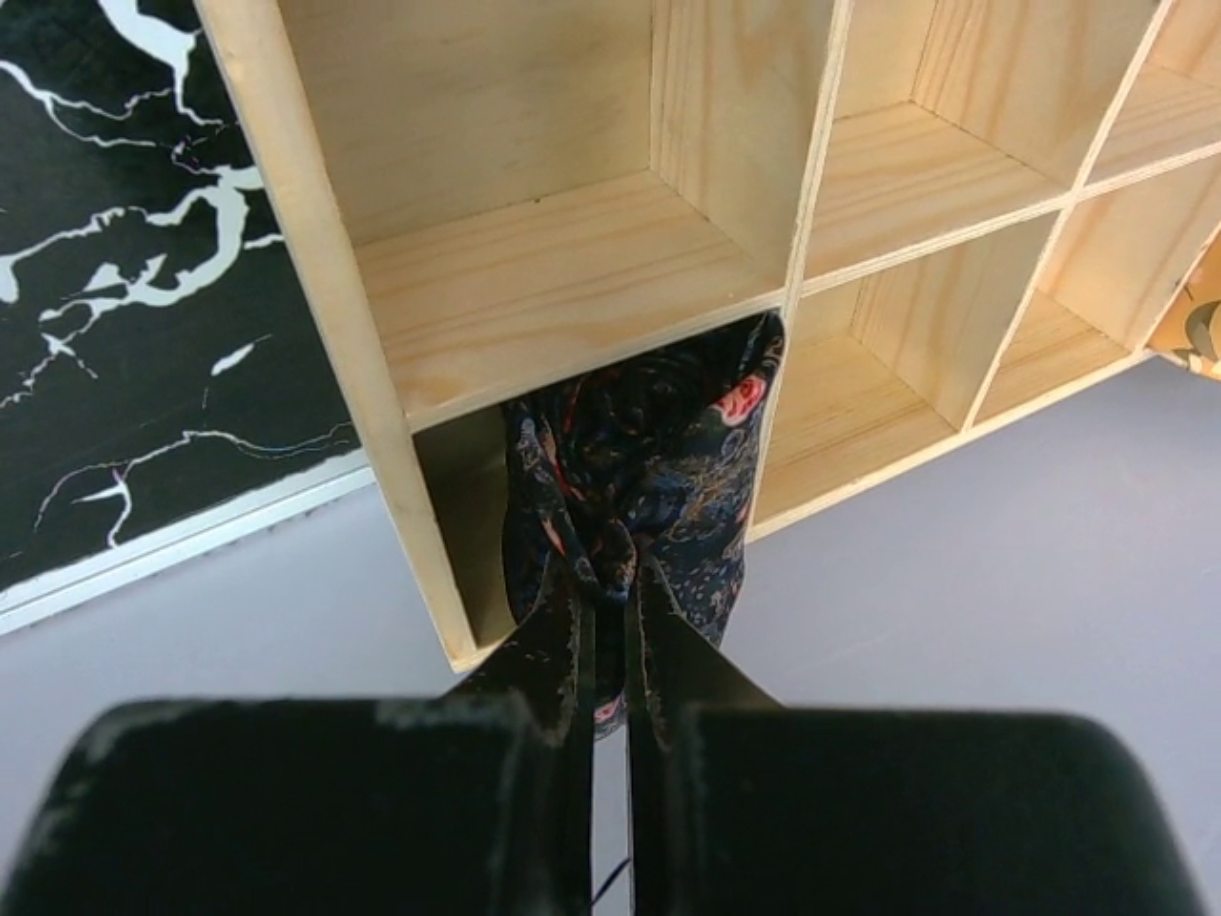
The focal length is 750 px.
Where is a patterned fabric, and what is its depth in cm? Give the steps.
Pixel: (634, 457)
Edges: (510, 493), (745, 535)
Size in pixels = √((745 - 510)² + (535 - 493)²) = 239 px
Actual size ≈ 4.7 cm
Depth = focal length · actual size / size in pixels = 750 · 4.7 / 239 = 14.7 cm
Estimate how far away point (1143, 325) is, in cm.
22.5
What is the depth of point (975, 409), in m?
0.201
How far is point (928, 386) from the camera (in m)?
0.212
